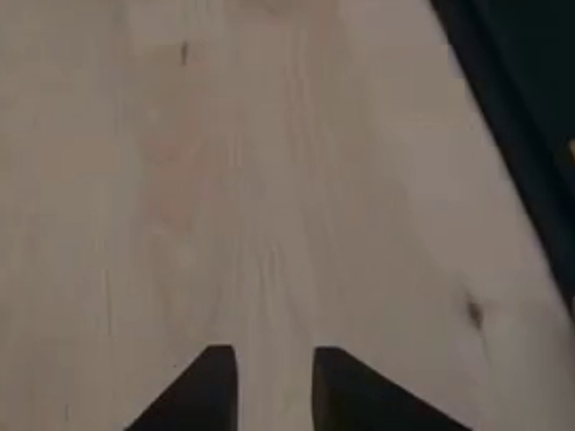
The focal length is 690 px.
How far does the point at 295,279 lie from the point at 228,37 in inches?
4.63

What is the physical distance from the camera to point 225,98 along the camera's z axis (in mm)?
266

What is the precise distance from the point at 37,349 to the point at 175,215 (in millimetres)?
65

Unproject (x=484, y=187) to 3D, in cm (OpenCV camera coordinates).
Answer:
(6.2, -0.8, 22.6)

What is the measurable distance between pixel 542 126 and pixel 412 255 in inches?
2.46

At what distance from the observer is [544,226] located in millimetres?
214

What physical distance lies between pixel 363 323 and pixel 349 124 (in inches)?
3.06

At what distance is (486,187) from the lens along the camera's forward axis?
0.225m

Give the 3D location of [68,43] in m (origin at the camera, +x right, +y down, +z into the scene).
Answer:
(-0.097, -0.076, 0.301)

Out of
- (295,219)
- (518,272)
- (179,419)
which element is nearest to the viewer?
(179,419)

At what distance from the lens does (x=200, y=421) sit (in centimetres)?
7.7

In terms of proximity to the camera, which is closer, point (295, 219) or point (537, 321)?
point (537, 321)

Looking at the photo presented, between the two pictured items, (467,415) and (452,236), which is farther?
(452,236)

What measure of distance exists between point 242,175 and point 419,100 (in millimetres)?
67

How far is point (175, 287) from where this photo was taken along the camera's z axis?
222mm

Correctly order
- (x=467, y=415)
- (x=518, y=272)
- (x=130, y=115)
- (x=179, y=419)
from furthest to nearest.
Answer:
(x=130, y=115), (x=518, y=272), (x=467, y=415), (x=179, y=419)

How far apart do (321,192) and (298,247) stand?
2.2 cm

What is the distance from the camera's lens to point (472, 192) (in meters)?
0.226

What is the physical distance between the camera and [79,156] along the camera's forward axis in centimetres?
26.2

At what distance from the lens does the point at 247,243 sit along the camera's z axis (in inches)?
8.97

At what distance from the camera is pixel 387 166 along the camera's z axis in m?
0.236

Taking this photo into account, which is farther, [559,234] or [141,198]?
[141,198]

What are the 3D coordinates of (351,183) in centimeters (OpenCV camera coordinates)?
(2.1, -1.0, 23.5)
